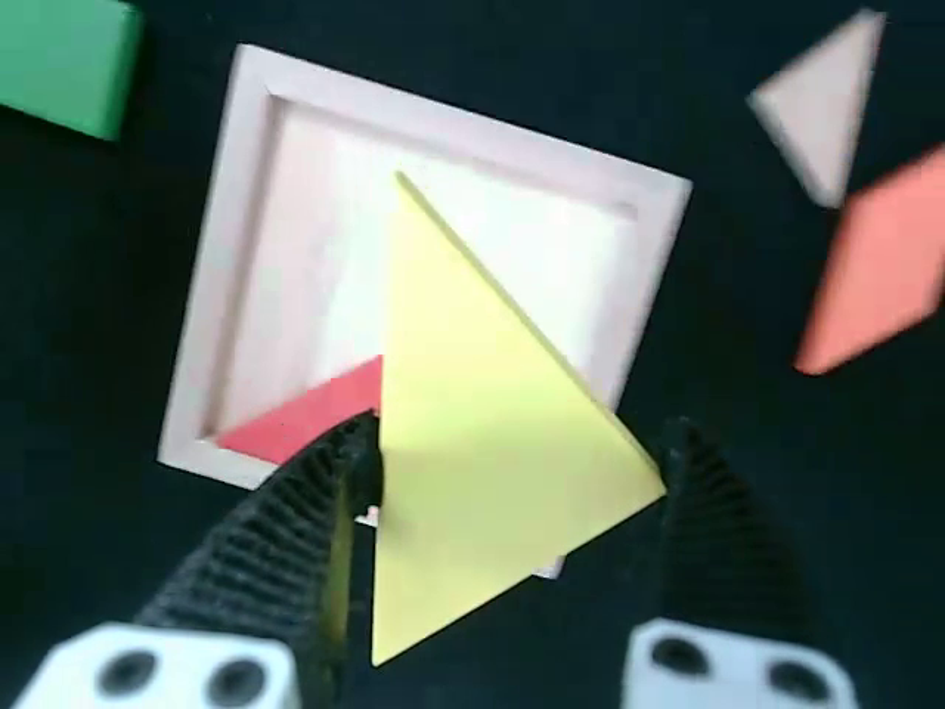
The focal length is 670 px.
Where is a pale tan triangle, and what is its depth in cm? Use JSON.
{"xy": [820, 96], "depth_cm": 17.6}
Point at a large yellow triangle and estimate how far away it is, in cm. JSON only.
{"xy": [473, 489], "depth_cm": 11.9}
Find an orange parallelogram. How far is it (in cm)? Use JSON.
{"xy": [879, 272], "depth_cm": 18.4}
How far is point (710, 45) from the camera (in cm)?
18.2
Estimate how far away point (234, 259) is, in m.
0.19
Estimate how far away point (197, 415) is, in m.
0.20
